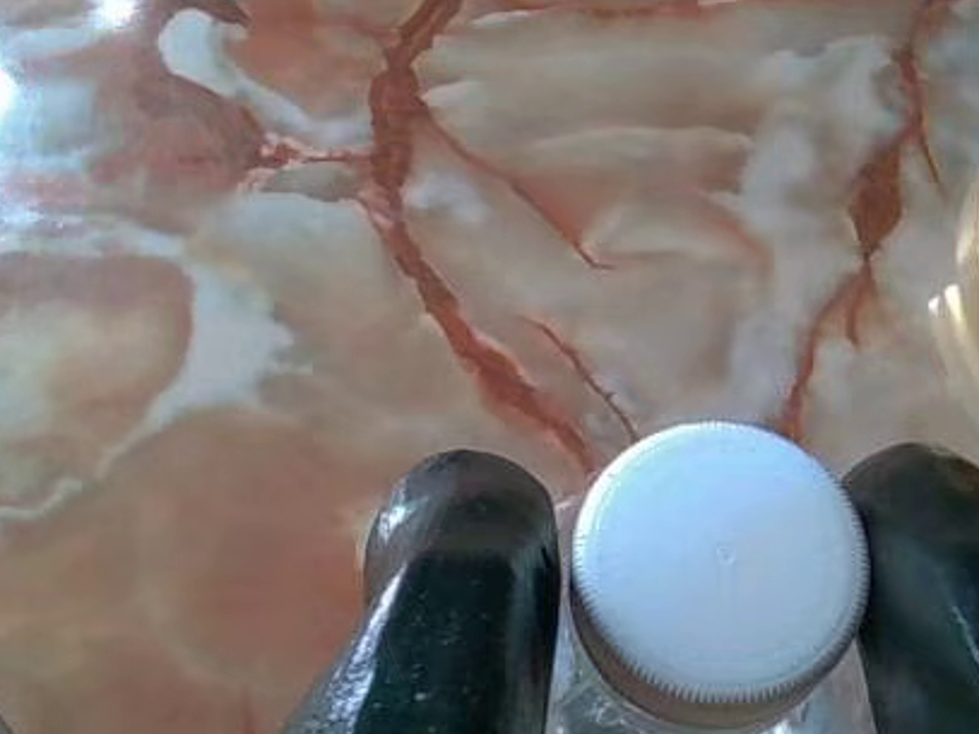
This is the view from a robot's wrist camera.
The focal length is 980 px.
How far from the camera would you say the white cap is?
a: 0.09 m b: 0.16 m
a
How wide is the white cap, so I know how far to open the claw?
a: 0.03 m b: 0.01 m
a
